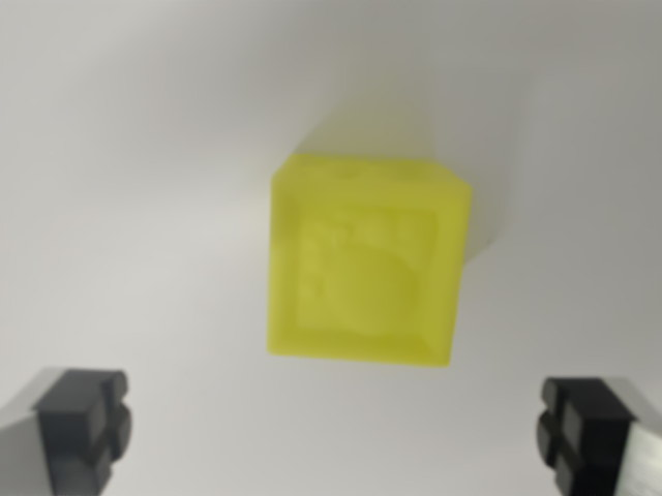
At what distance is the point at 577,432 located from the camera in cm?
9.7

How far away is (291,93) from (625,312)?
0.15 m

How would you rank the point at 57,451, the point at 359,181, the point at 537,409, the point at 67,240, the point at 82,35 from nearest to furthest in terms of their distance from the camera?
the point at 57,451, the point at 359,181, the point at 82,35, the point at 67,240, the point at 537,409

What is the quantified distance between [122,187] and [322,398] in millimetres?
113

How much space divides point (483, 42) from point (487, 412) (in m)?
0.14

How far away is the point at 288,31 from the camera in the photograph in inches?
6.94

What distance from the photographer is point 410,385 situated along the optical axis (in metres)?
0.21

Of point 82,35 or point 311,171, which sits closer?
point 311,171

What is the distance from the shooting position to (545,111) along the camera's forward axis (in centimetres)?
18.5

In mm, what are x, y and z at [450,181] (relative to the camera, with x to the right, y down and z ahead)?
(32, -19, 148)

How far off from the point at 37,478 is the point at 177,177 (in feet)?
0.39

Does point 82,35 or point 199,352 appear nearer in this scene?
point 82,35

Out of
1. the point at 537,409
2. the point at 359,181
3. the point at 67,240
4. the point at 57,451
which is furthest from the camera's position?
the point at 537,409

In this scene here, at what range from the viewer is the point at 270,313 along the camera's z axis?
0.15 metres

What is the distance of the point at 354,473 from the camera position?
0.23 metres

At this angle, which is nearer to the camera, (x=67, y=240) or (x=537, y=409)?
(x=67, y=240)

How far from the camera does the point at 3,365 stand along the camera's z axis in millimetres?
211

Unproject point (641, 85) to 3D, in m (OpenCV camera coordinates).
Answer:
(0.104, -0.057, 0.182)

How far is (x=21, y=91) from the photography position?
0.18 metres

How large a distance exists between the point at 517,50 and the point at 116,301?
173 mm

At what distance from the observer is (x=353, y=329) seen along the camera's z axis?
15.1 cm

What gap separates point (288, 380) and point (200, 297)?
4.9 cm

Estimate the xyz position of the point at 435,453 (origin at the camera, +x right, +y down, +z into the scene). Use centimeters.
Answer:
(4.1, 8.7, 22.4)
